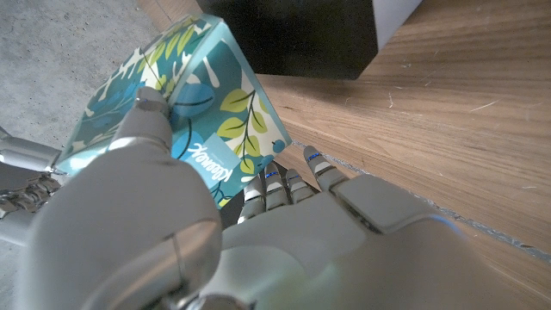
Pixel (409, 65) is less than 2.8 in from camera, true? no
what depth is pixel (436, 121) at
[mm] 189 mm
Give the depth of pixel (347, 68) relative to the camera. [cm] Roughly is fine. 12 cm
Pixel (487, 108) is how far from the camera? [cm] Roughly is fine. 15 cm
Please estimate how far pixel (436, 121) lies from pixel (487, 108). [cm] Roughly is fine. 4 cm
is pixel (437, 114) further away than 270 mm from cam no
